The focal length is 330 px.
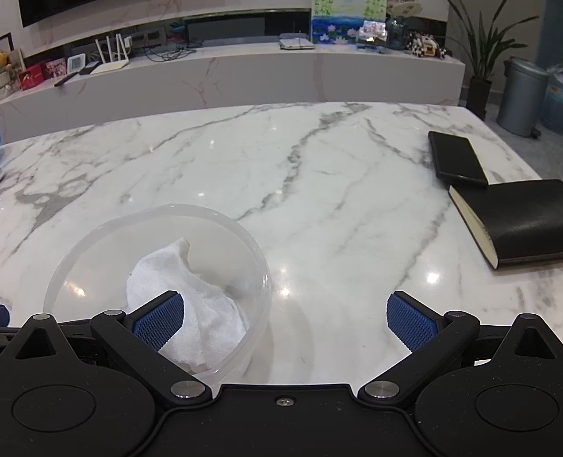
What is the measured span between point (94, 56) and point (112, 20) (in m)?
0.219

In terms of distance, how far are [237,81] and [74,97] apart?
0.826 meters

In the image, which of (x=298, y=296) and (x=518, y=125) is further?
(x=518, y=125)

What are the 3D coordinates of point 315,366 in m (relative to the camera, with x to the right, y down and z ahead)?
(0.025, 0.100, 0.225)

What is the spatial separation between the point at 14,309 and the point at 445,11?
195.7cm

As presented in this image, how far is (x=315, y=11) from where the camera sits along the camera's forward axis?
1318 millimetres

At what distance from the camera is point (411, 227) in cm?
32.9

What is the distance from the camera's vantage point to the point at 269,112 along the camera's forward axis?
1.799 ft

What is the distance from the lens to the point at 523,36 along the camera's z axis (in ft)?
4.338

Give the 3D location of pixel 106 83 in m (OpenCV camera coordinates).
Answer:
(-0.819, -0.665, 1.282)

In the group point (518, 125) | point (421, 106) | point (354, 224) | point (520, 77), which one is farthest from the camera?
point (518, 125)

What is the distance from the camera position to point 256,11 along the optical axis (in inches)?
53.38

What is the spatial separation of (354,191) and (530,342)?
317mm

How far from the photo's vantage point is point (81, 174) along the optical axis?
0.427 m

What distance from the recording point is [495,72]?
1456 millimetres

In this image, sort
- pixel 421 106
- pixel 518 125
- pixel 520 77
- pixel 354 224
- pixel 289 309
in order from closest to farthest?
pixel 289 309 → pixel 354 224 → pixel 421 106 → pixel 520 77 → pixel 518 125

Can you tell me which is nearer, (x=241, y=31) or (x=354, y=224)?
(x=354, y=224)

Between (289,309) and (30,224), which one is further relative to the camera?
(30,224)

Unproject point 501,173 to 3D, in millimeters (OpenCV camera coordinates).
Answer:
(323, -77, 404)

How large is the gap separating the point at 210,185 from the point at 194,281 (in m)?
0.173

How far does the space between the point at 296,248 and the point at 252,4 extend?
1.478m

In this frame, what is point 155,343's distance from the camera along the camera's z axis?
4.23 inches

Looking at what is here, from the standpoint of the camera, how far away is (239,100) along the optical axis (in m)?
1.401
